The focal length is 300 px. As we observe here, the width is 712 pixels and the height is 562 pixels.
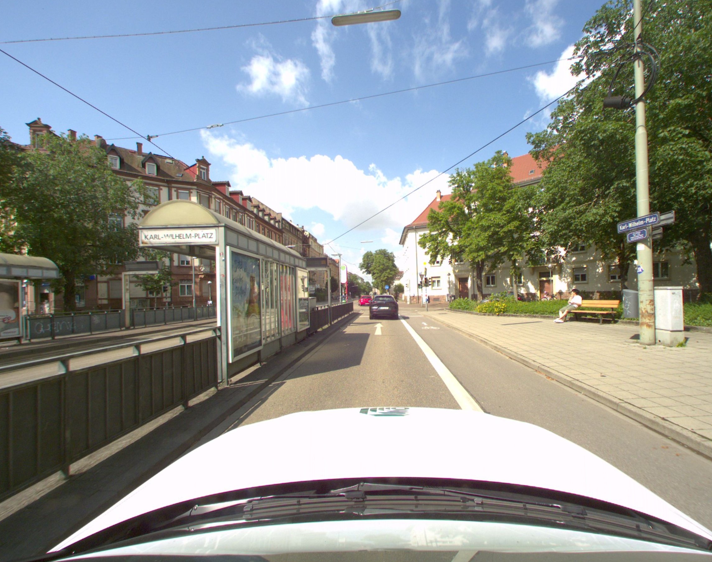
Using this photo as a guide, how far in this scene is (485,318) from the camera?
14.9 meters

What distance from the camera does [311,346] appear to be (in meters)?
8.56

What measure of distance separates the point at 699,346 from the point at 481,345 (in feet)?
15.1

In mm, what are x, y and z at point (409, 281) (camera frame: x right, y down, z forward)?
(7451, 152, 40731)

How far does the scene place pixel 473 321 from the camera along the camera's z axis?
14.1 m

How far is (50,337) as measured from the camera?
12061 mm

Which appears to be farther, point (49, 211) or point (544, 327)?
point (49, 211)

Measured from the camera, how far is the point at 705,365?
473 centimetres

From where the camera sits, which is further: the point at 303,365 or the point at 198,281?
the point at 198,281

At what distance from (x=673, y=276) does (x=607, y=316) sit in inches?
821

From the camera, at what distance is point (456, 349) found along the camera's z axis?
7913 mm

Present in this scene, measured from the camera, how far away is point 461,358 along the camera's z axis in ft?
22.1

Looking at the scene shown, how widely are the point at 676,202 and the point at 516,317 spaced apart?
751 centimetres

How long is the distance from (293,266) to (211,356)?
4.62 metres

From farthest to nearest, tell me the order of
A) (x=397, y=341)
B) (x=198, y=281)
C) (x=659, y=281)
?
1. (x=198, y=281)
2. (x=659, y=281)
3. (x=397, y=341)

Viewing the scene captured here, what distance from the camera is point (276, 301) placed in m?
7.50

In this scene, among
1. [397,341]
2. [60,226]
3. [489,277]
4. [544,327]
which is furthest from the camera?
[489,277]

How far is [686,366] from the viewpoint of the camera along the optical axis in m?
4.80

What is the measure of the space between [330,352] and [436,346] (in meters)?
2.99

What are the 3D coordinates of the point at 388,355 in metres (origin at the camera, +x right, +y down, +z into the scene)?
(0.82, 1.81, 7.37)

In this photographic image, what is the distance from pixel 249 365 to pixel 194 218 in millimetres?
2701

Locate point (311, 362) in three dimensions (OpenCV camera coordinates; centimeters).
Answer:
(-99, 183, 693)

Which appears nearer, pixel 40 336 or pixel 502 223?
pixel 40 336
